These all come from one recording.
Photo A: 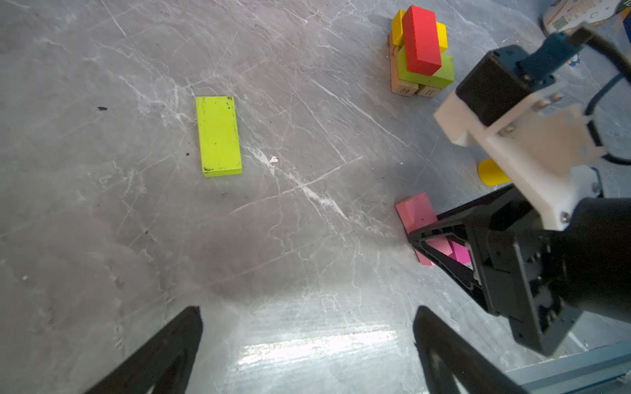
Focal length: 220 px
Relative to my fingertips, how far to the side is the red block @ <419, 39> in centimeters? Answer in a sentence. The left/right displacement of the red block @ <419, 39> relative to the tool tip is 11.3 centimeters right.
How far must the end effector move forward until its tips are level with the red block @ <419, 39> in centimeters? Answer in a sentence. The fingertips would draw level with the red block @ <419, 39> after a forward move of 19.3 centimeters.
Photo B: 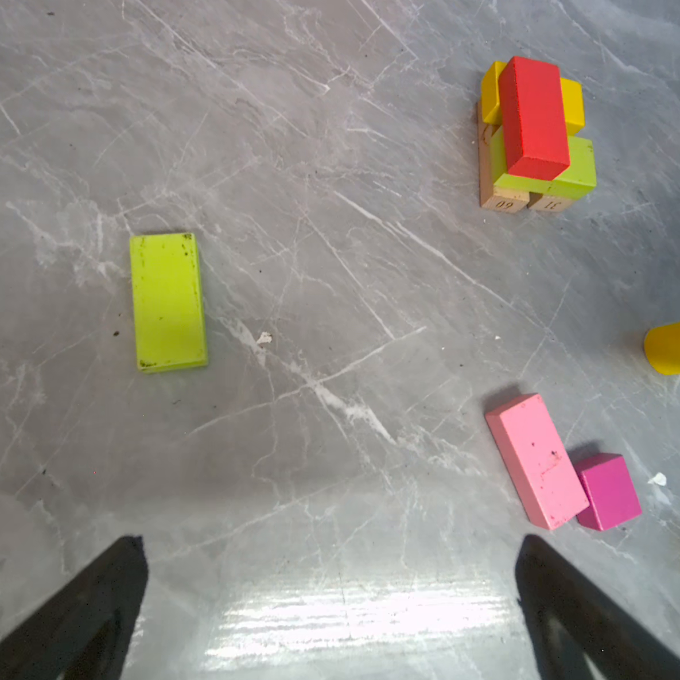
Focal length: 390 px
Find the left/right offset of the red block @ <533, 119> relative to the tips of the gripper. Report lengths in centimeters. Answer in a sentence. The lateral move that lines the hand up with the red block @ <533, 119> is 11.2 centimeters right.
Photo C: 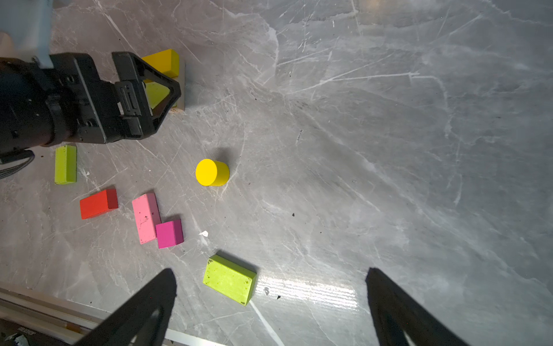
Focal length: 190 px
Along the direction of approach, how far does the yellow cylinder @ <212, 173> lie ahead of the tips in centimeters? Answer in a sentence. The approach depth from the fingertips to the yellow cylinder @ <212, 173> is about 13.9 centimeters.
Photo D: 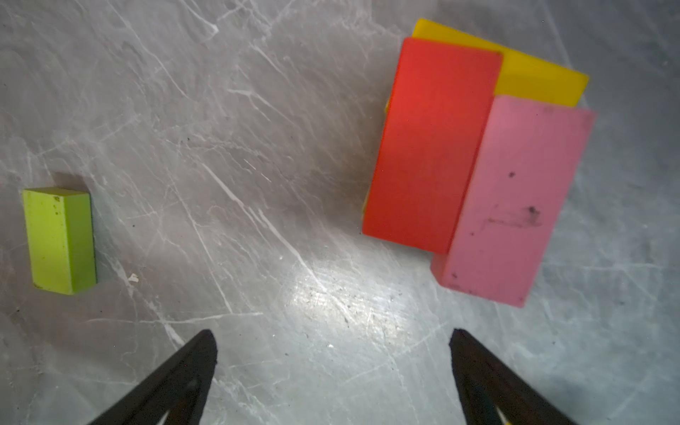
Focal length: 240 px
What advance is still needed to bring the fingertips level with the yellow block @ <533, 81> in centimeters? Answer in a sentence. For the fingertips to be even with the yellow block @ <533, 81>, the arm must advance 2.8 centimeters.
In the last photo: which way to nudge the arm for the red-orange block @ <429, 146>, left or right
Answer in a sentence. The side of the gripper that the red-orange block @ <429, 146> is on is the right.
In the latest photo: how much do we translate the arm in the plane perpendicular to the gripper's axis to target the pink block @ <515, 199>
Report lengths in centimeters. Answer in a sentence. The lateral and vertical move bringing the gripper in line with the pink block @ <515, 199> is 5.9 centimeters right and 5.6 centimeters up.
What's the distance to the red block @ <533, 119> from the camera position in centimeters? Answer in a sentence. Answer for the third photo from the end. The red block @ <533, 119> has a depth from the camera of 20.9 centimeters.
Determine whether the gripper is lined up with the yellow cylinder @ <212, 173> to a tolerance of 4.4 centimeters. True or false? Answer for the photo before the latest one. False.
